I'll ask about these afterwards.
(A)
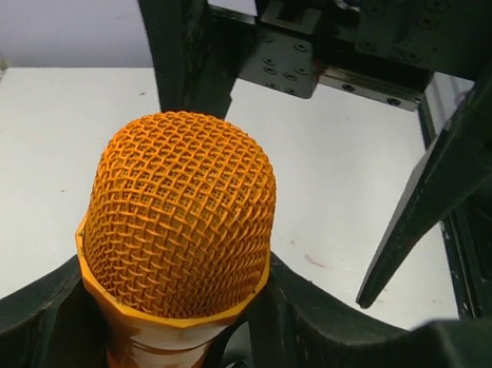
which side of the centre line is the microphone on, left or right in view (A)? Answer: left
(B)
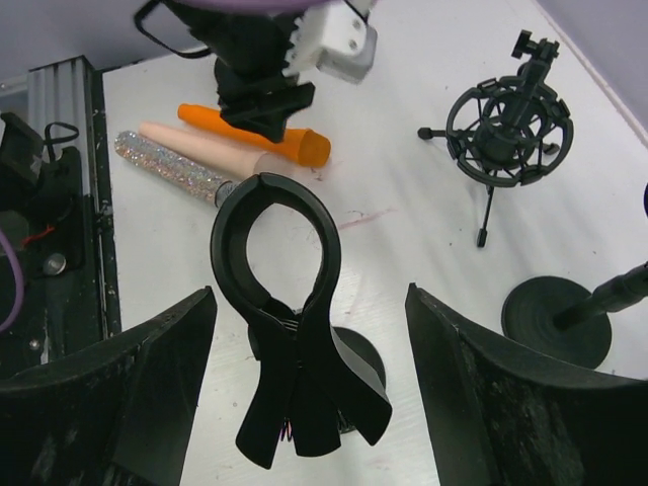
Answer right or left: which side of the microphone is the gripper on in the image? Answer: left
